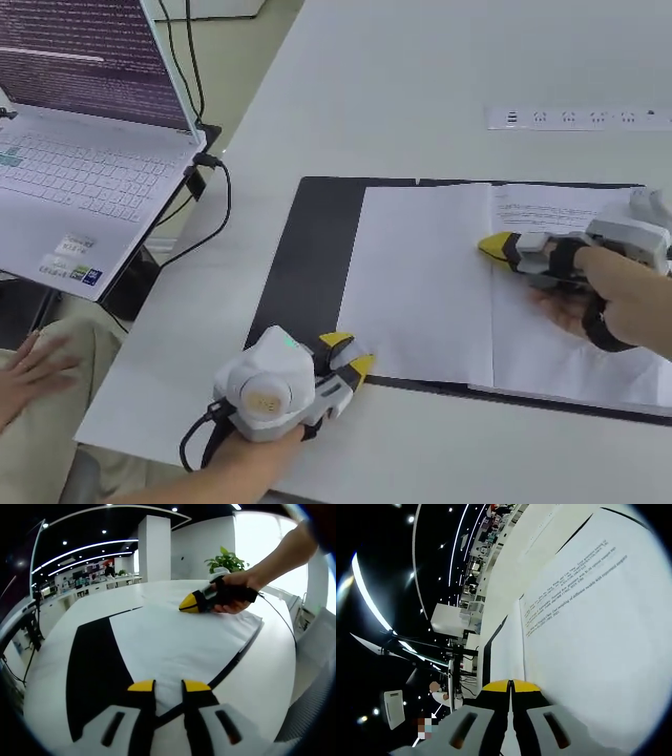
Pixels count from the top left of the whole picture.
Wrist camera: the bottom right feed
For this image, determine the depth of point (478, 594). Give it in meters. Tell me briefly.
From where the picture was taken, point (478, 594) is about 2.777 m away.
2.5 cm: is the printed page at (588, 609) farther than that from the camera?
yes
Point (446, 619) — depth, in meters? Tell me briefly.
The z-distance from the camera to point (446, 619) is 3.925 m.
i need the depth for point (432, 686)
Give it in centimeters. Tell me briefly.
The depth of point (432, 686) is 169.7 cm.
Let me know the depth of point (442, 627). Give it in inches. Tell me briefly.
In camera coordinates, point (442, 627) has a depth of 156.6 in.
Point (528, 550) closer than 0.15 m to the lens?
no
